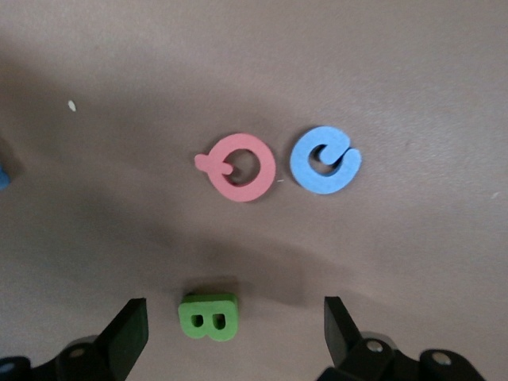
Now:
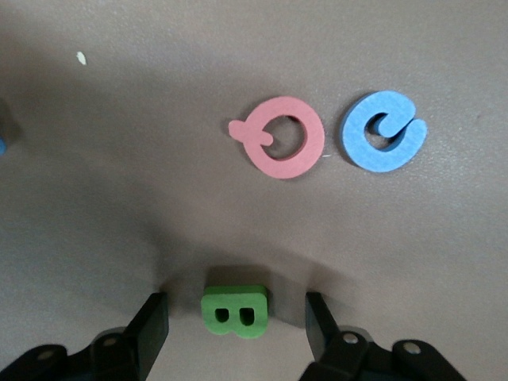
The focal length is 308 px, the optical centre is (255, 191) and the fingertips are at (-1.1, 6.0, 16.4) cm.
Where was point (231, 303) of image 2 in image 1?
[204, 310]
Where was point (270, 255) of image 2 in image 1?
[238, 267]
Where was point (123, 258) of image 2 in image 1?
[111, 273]
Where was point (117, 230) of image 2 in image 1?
[105, 249]
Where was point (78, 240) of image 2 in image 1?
[72, 259]
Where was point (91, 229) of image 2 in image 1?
[83, 249]
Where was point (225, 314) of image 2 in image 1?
[200, 320]
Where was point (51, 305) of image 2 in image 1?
[50, 316]
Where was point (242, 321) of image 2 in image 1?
[215, 325]
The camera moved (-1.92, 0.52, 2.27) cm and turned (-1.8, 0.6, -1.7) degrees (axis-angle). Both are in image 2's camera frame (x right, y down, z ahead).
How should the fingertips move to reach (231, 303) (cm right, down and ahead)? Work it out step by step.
Match in image 1: (204, 310)
Lens distortion: small
Without the rotation = (204, 310) rotated by (1.8, -0.6, 1.7) degrees = (198, 298)
Shift in x = 198 − 231 = -33 px
Pixels from centre = 198 − 255 = -57 px
Depth = (focal length × move right − pixels from centre × move ahead) / shift = (308 × (-1.92) − (-57) × 2.27) / (-33) = (-591.36 − (-129.39)) / (-33) = -461.97 / (-33) = 14.0 cm
Right of the camera = (x − centre x) × depth / focal length = (231 − 255) × 14.0 / 308 = -1.1 cm
Down from the camera = (y − centre y) × depth / focal length = (303 − 191) × 14.0 / 308 = 5.1 cm
From the fingertips = (right, down, depth) − fingertips = (-1.1, 5.1, 14.0) − (-1.1, 6.0, 16.4) = (0.0, -0.9, -2.4) cm
Between the fingers? maybe
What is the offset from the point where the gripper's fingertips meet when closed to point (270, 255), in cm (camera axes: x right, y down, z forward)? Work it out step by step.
Match in image 1: (238, 267)
Lens distortion: small
Without the rotation = (238, 267) rotated by (1.8, -0.6, 1.7) degrees = (233, 256)
Shift in x = 233 − 270 = -37 px
Pixels from centre = 233 − 255 = -22 px
Depth = (focal length × move right − pixels from centre × move ahead) / shift = (308 × (-1.92) − (-22) × 2.27) / (-37) = (-591.36 − (-49.94)) / (-37) = -541.42 / (-37) = 14.6 cm
Right of the camera = (x − centre x) × depth / focal length = (270 − 255) × 14.6 / 308 = 0.7 cm
Down from the camera = (y − centre y) × depth / focal length = (255 − 191) × 14.6 / 308 = 3.0 cm
From the fingertips = (right, down, depth) − fingertips = (0.7, 3.0, 14.6) − (-1.1, 6.0, 16.4) = (1.8, -3.0, -1.8) cm
Between the fingers? no
